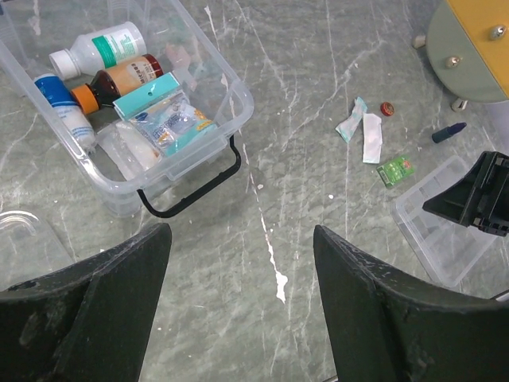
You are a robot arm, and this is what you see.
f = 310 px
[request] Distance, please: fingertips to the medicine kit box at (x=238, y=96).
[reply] 19.1 centimetres
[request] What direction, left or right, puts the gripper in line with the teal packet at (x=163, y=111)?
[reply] Left
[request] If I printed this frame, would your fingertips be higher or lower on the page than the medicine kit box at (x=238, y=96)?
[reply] Lower
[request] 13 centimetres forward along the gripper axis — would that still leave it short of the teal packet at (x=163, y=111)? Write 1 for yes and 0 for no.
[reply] 1
